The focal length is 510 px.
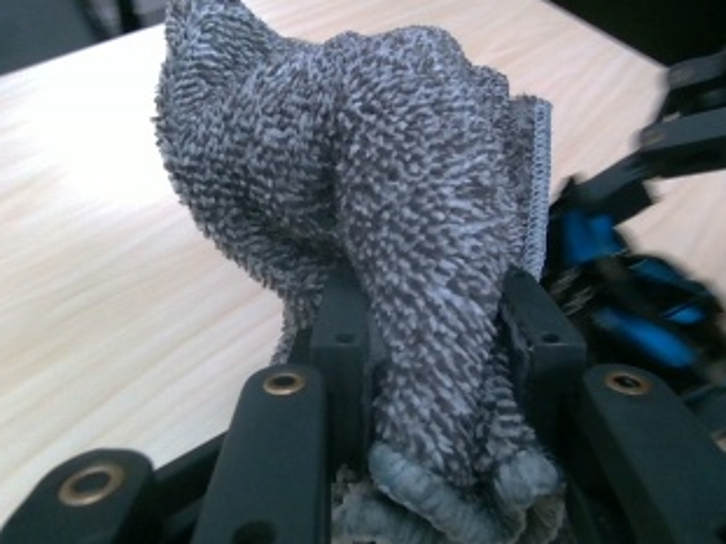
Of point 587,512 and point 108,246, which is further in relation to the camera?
point 108,246

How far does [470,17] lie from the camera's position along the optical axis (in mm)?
424

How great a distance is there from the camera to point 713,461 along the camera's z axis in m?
0.054

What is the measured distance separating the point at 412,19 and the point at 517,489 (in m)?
0.415

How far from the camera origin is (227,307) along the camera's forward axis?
0.249 meters

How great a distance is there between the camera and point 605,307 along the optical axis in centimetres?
14.1

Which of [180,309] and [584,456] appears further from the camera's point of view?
[180,309]

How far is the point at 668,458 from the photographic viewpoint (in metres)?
0.055

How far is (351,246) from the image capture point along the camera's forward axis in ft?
0.282

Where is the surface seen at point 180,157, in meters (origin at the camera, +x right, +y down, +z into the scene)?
(-0.035, -0.022, 0.099)

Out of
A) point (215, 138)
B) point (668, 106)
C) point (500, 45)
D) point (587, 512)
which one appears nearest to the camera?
point (587, 512)

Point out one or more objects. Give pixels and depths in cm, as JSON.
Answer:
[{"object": "grey terry cloth", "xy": [386, 201], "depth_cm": 8.2}]

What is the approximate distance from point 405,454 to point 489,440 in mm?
13

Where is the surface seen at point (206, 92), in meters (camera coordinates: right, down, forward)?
(-0.032, -0.037, 0.104)

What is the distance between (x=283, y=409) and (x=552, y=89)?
1.260ft

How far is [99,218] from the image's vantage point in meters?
0.270

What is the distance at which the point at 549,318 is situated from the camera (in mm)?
79
